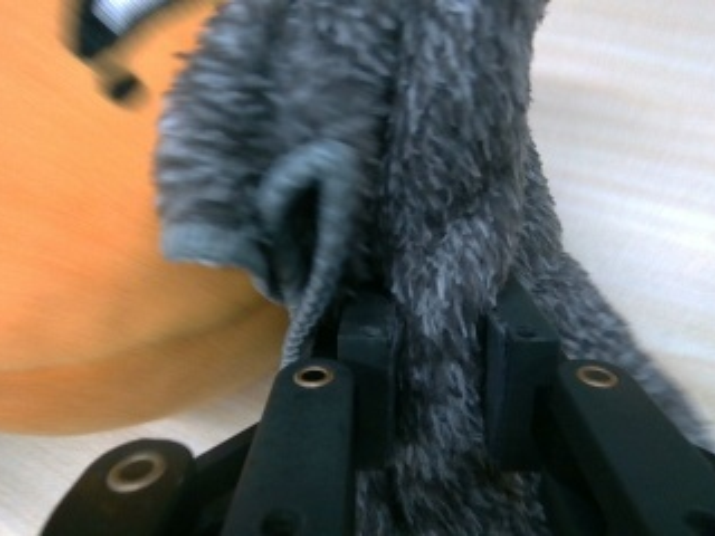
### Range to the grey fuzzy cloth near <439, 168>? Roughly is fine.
8 centimetres

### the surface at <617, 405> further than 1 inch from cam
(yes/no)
Yes

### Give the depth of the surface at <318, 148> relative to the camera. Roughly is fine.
8 centimetres

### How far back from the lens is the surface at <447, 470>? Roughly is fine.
8 centimetres

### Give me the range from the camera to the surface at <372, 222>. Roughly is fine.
9 centimetres

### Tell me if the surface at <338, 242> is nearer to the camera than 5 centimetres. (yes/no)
No

